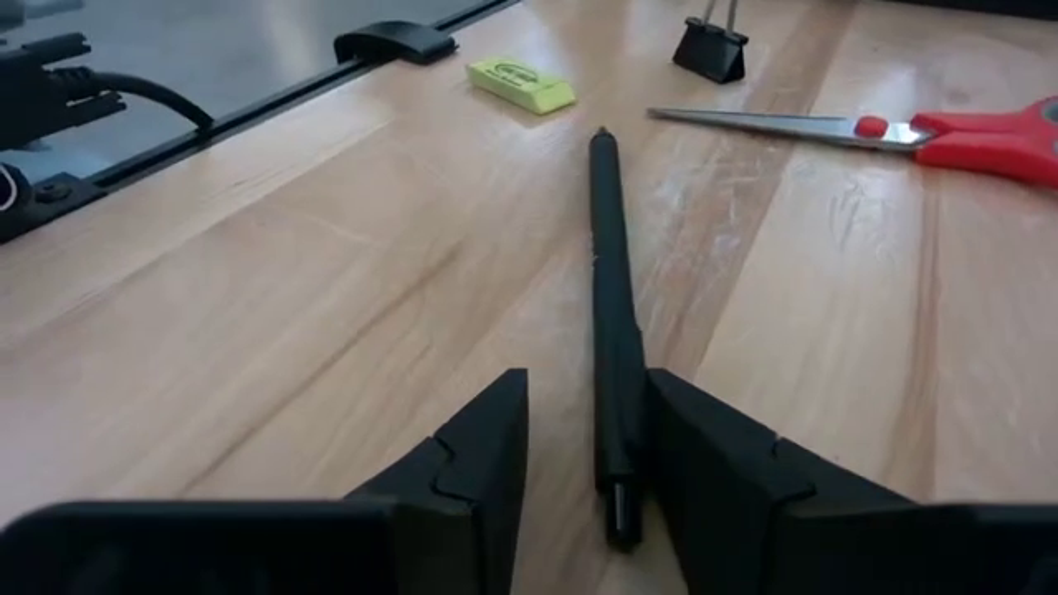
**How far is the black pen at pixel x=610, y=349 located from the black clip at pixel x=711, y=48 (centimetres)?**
~18.5 centimetres

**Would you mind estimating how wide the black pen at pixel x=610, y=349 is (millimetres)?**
~10 millimetres

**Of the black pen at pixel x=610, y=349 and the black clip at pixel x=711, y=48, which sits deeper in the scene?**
the black clip

